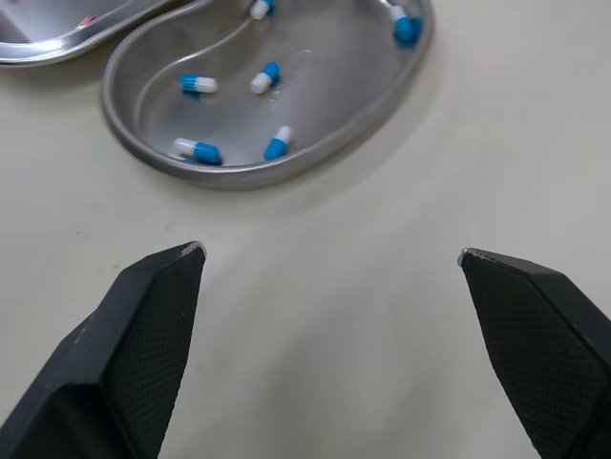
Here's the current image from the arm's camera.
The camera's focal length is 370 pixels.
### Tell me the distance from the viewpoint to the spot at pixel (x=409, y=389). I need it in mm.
117

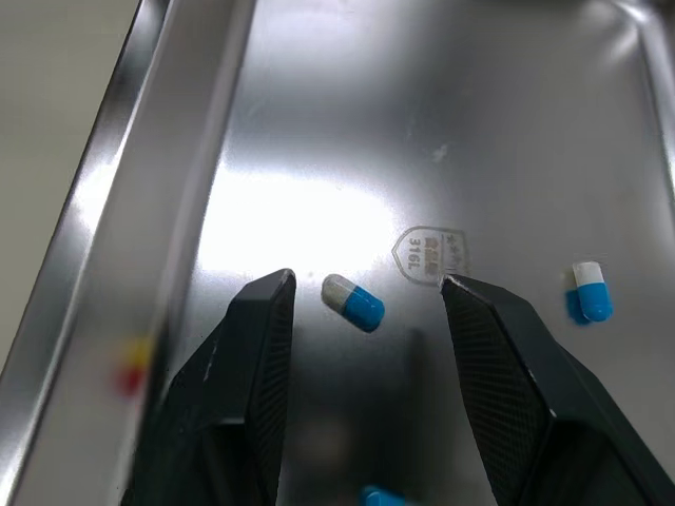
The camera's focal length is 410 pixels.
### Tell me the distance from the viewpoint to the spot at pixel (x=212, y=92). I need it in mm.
132

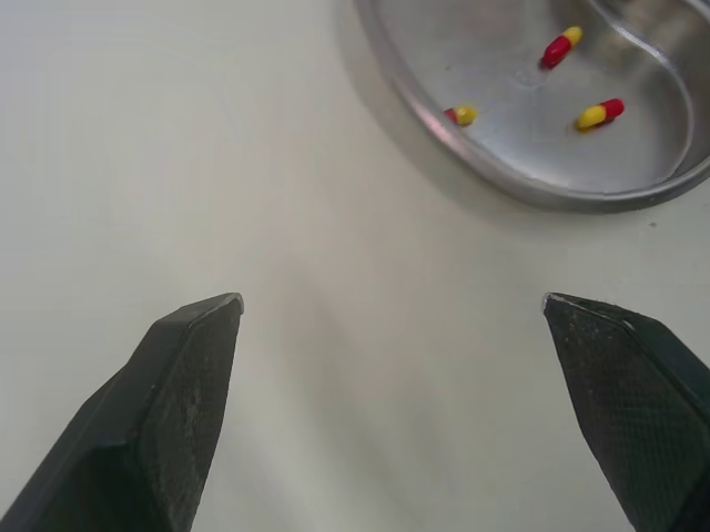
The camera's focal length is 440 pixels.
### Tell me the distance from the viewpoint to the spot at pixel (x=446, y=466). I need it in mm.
149

